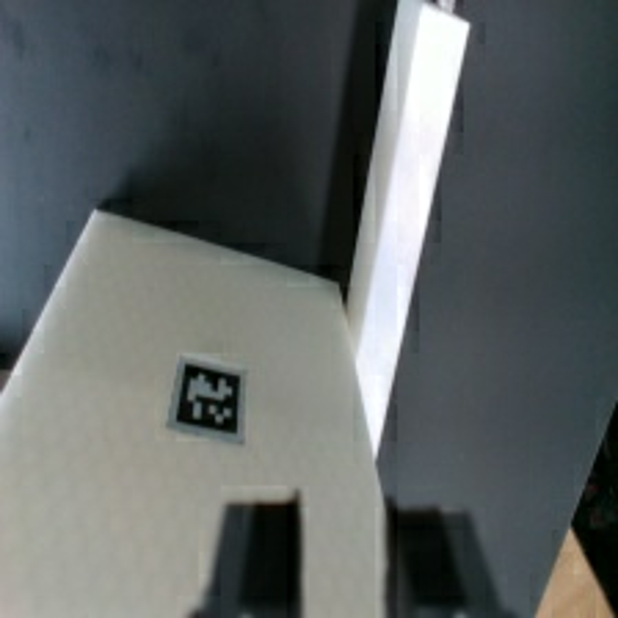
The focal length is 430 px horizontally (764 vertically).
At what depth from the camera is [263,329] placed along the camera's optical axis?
189 mm

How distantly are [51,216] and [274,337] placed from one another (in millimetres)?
111

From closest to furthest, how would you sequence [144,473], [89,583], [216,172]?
[89,583] < [144,473] < [216,172]

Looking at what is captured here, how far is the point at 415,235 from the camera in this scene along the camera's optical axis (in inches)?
7.63

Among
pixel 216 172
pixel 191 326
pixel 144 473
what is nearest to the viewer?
pixel 144 473

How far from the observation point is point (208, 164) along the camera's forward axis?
0.206 m

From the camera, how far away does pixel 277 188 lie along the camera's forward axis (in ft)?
0.698

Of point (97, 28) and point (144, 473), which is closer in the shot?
point (144, 473)

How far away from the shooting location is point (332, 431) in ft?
0.542

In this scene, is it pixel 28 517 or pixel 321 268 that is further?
pixel 321 268

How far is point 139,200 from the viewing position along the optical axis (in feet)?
0.678

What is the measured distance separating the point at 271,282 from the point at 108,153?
8.1 centimetres

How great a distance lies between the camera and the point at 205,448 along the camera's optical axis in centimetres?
14.5

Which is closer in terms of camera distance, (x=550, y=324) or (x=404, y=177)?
(x=404, y=177)

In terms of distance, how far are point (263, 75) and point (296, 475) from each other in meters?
0.105

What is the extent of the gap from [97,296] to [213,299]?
45 mm

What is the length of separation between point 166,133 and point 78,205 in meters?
0.046

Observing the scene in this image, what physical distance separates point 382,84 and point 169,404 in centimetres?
12.5

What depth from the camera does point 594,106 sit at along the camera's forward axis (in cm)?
22.1

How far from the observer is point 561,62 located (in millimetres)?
213

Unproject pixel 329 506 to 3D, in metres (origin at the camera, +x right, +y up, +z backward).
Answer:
(0.005, -0.038, -0.145)

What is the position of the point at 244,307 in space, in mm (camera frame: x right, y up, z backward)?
(-31, -1, -194)

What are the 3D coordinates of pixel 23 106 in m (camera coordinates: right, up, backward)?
(-0.126, 0.049, -0.190)
